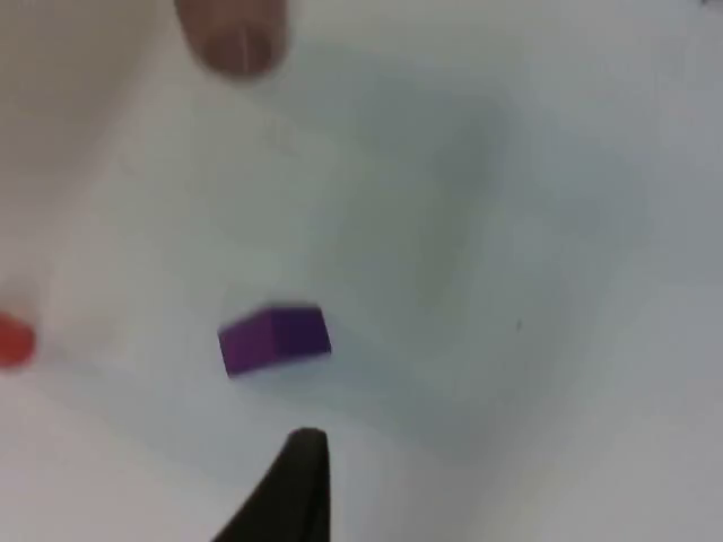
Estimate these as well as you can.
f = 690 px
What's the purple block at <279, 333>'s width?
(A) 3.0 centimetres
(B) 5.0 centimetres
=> (A) 3.0 centimetres
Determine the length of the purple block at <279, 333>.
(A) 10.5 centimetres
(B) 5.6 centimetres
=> (B) 5.6 centimetres
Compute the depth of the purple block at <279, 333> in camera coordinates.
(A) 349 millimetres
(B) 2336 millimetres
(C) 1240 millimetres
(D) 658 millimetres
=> (A) 349 millimetres
